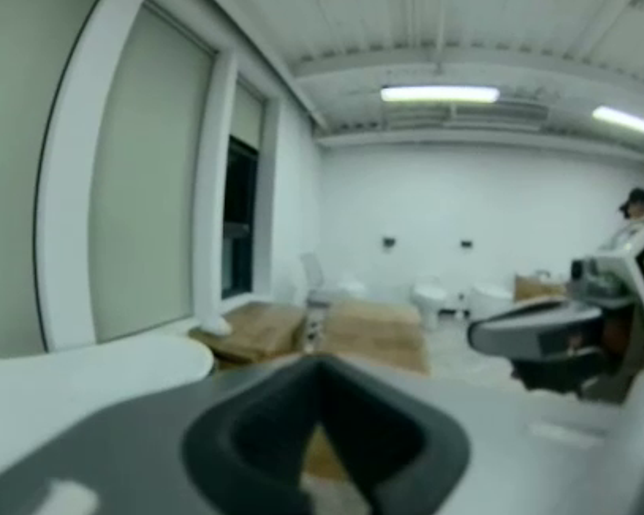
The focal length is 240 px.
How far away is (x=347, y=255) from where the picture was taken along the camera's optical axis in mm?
3536

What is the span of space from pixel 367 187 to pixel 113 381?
135.19 inches

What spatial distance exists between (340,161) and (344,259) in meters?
1.504

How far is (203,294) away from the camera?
157.1cm

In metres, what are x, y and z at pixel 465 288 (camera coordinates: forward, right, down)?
(3.099, 2.028, 0.460)

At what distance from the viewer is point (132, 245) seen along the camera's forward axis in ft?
3.746

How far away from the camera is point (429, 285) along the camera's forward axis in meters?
3.231

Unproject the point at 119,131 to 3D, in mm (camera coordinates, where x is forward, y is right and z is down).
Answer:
(945, -1104, -667)

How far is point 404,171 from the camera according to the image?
3212 mm

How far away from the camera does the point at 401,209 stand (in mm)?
3273

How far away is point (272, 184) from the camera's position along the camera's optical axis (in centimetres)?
225.4

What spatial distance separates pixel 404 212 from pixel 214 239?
2624 mm

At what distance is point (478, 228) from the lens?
9.794ft

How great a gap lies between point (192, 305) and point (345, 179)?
2744 mm

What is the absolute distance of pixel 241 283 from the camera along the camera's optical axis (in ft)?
7.918

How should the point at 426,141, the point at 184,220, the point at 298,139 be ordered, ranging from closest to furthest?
the point at 184,220 → the point at 298,139 → the point at 426,141

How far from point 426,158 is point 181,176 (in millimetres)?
3115

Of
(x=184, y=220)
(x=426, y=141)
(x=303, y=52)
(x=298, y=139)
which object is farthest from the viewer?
(x=426, y=141)

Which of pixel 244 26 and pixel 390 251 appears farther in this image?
pixel 390 251

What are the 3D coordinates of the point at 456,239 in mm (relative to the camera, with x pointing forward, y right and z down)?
(3086, 1878, -231)

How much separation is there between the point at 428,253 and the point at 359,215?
111.7 cm

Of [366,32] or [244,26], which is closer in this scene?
[244,26]

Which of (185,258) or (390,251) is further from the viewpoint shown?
(390,251)
